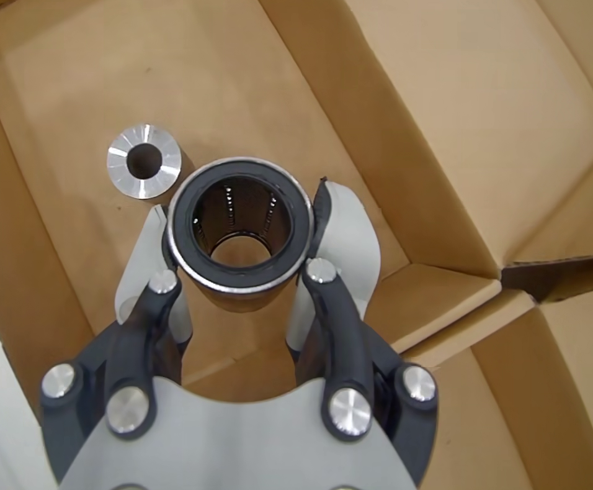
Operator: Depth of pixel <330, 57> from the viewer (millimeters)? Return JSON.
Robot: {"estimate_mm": 155}
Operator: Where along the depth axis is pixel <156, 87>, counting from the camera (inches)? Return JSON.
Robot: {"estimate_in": 6.9}
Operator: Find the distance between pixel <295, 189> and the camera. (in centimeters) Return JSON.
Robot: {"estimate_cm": 11.3}
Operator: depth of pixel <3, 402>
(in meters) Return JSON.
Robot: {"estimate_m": 0.176}
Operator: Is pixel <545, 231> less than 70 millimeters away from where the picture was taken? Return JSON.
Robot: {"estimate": false}
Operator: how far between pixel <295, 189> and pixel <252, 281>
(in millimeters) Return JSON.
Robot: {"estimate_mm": 38}
